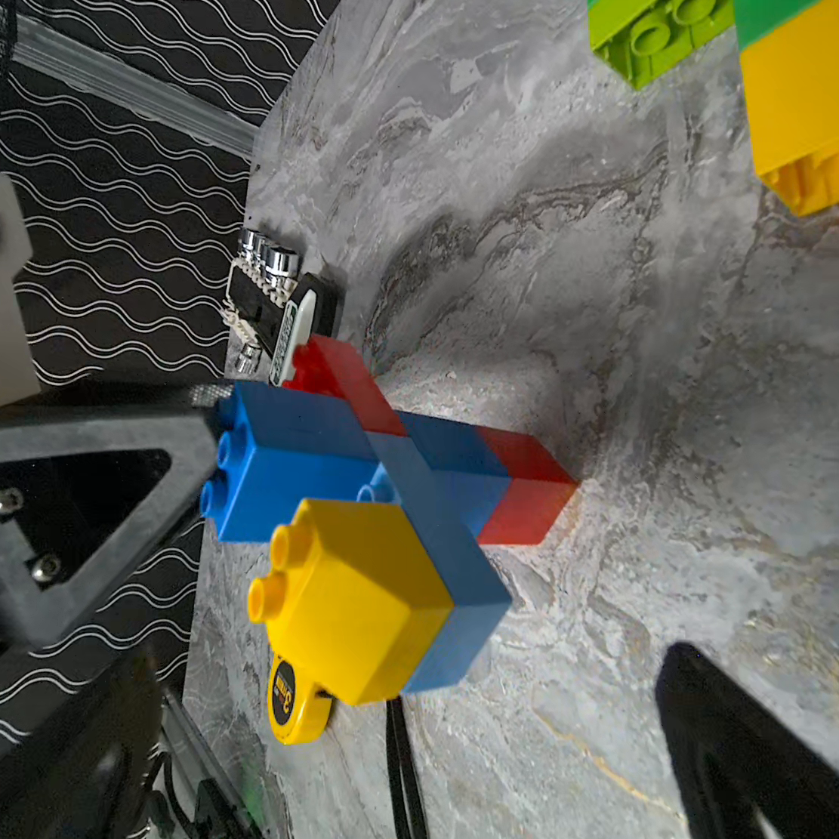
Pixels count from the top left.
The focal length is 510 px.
Along the image's horizontal axis, which side of the yellow end brick at (836, 118) do the jaws fall on? Answer in JSON. -> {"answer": "left"}
Relative to the yellow end brick at (836, 118), which way is the blue brick at (297, 451) in the photo: right or left? Answer in JSON. -> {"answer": "left"}
Determine whether the blue brick at (297, 451) is down or up from the yellow end brick at (836, 118) in the image. Answer in JSON. -> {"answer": "down"}
